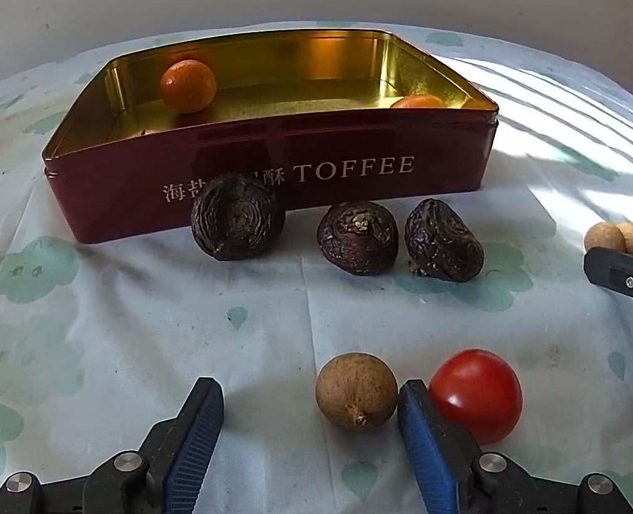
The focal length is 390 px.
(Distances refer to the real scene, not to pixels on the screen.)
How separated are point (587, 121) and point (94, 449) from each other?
1.565 ft

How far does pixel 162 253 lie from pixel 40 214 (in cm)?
10.1

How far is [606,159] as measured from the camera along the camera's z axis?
266 mm

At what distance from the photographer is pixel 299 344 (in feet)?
0.449

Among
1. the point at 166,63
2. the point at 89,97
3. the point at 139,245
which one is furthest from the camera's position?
the point at 166,63

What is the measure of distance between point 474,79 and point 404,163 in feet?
0.861

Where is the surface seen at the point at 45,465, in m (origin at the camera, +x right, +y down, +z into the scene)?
(-0.095, 0.071, 0.096)

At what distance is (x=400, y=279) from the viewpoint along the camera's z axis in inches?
6.31

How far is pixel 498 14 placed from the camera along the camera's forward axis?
1.907ft

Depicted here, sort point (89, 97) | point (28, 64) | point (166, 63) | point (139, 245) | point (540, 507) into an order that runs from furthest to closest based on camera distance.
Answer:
point (28, 64) → point (166, 63) → point (89, 97) → point (139, 245) → point (540, 507)

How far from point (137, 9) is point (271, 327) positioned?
68.0 centimetres

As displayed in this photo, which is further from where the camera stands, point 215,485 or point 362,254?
point 362,254

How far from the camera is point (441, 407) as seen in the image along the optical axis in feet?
0.325

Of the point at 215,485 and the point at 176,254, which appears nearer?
the point at 215,485

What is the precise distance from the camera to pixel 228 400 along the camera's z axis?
121mm

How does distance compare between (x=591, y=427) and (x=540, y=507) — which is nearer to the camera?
(x=540, y=507)

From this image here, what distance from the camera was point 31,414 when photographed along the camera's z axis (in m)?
0.108

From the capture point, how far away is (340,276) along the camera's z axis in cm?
16.1

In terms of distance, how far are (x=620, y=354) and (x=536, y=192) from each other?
0.117 metres

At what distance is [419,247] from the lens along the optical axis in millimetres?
146

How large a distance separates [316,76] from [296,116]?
0.186 meters

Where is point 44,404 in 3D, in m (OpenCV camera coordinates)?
(-0.103, 0.054, 0.112)

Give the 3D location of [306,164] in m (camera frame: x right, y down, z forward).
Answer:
(-0.005, -0.043, 0.174)
